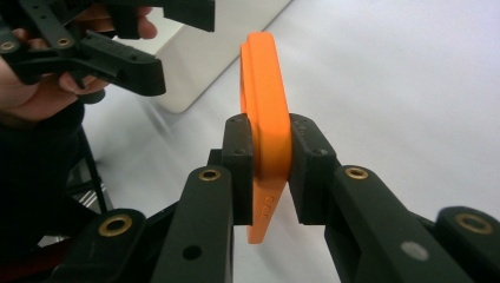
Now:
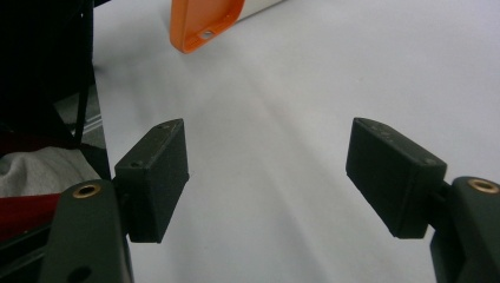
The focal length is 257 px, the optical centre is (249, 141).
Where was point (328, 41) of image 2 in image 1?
[289, 96]
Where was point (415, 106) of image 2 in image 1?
[378, 155]
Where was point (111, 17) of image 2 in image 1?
[97, 114]
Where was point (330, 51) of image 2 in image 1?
[293, 107]
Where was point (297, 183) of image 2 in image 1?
[293, 258]
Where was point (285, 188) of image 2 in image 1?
[284, 265]
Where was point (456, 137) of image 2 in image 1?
[419, 181]
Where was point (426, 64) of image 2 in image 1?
[380, 102]
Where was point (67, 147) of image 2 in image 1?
hidden
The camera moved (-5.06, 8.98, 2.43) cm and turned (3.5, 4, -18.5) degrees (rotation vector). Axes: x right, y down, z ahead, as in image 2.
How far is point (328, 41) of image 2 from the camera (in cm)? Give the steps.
Match in image 1: (289, 96)
Lens distortion: small
Without the rotation = (289, 96) rotated by (-3.5, -4, 18.5) degrees = (280, 124)
Disparity in y = 124 - 41 = 83 px
Pixels from centre = 124 - 141 = -17 px
Depth = (focal length * move down - pixels from centre * move ahead) / disparity = (257 * 8.98 - (-17) * 2.43) / 83 = (2307.86 - (-41.31)) / 83 = 2349.17 / 83 = 28.3 cm
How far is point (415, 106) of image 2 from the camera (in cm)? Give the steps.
Match in image 1: (378, 155)
Lens distortion: small
Without the rotation = (378, 155) rotated by (-3.5, -4, 18.5) degrees = (344, 207)
Disparity in y = 207 - 106 = 101 px
Pixels from centre = 207 - 141 = 66 px
Depth = (focal length * move down - pixels from centre * move ahead) / disparity = (257 * 8.98 - 66 * 2.43) / 101 = (2307.86 - 160.38) / 101 = 2147.48 / 101 = 21.3 cm
